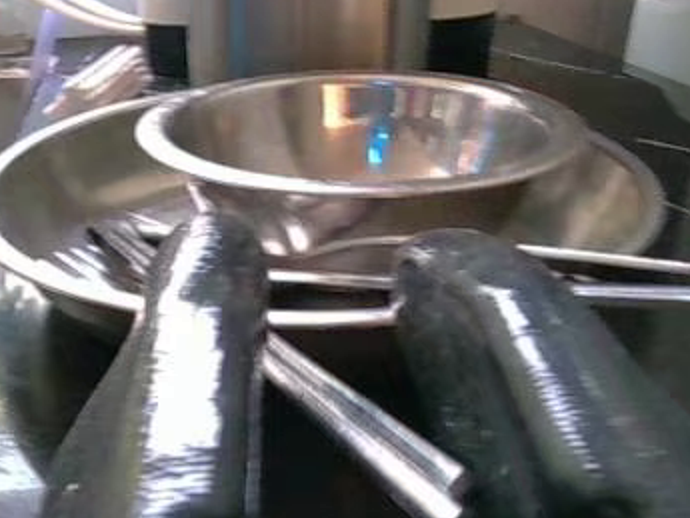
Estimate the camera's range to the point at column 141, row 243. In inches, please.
Somewhere near 8.9 inches.
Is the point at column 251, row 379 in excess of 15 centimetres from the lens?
Nope.
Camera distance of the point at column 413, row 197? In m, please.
Roughly 0.183 metres from the viewpoint.
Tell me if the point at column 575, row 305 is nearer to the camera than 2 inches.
Nope.
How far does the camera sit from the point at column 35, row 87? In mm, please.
Close to 455 millimetres.
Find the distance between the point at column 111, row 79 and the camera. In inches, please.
Roughly 14.8 inches from the viewpoint.
